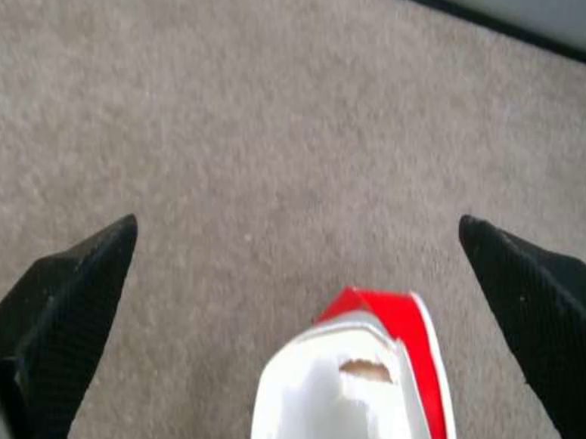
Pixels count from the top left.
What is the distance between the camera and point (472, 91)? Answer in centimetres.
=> about 42.3 cm
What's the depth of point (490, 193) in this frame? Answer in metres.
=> about 0.343 m
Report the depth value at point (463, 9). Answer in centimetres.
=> about 50.3 cm
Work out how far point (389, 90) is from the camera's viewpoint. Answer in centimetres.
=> about 37.9 cm
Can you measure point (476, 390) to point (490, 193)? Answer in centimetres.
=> about 15.4 cm
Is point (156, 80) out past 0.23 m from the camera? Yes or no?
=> yes
